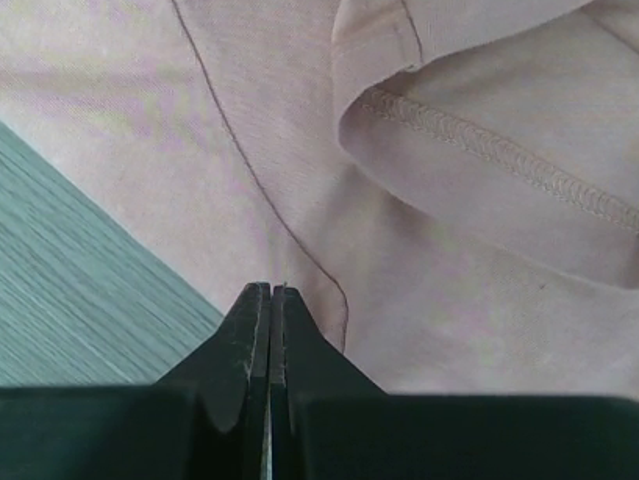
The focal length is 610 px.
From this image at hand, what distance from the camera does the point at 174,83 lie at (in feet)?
0.562

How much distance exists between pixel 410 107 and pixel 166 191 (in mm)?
76

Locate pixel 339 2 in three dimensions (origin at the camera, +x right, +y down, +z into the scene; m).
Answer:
(0.005, -0.065, 0.166)

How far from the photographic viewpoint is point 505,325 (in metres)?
0.186

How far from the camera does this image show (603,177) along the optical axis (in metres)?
0.172

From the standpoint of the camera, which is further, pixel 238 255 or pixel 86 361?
pixel 86 361

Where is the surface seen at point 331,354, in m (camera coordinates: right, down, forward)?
(0.002, 0.018, 0.100)

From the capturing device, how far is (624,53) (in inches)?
6.57

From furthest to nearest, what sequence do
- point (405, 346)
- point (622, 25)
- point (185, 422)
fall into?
point (405, 346)
point (622, 25)
point (185, 422)

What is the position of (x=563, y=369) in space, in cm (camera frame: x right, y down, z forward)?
(7.3, 3.9, 18.8)

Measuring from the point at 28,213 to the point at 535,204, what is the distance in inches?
6.16

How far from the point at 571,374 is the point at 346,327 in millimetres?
69

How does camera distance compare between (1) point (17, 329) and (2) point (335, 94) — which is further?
(1) point (17, 329)

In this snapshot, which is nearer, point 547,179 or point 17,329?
point 547,179

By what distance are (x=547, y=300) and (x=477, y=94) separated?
63 millimetres

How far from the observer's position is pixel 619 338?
18.2 centimetres

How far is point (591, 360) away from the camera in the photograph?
18.6 cm

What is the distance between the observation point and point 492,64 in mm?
168

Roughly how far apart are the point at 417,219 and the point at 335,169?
28 mm

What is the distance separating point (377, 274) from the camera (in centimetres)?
18.5

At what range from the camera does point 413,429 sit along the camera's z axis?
0.034 meters

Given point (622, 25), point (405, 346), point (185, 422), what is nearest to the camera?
point (185, 422)

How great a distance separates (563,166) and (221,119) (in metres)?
0.097
